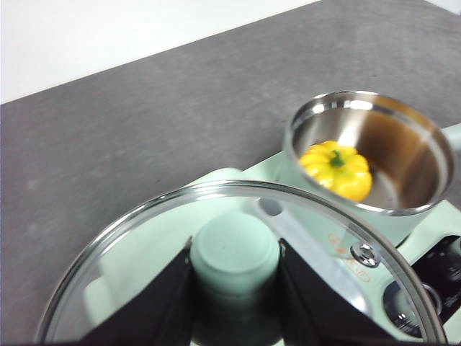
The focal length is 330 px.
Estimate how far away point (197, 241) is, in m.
0.108
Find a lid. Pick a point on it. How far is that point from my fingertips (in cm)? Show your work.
Where the fingertips would meet: at (235, 239), depth ≈ 13.3 cm
Lid: at (250, 241), depth ≈ 10.8 cm
Forward = object depth − fingertip depth = 10.8 − 13.3 = -2.5 cm
Right of the fingertips ≈ 0.5 cm
Down from the fingertips ≈ -0.4 cm
Distance = √(forward² + right² + down²) = √((-2.5)² + 0.5² + (-0.4)²) = 2.6 cm
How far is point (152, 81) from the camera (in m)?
0.593
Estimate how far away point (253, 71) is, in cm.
62.0
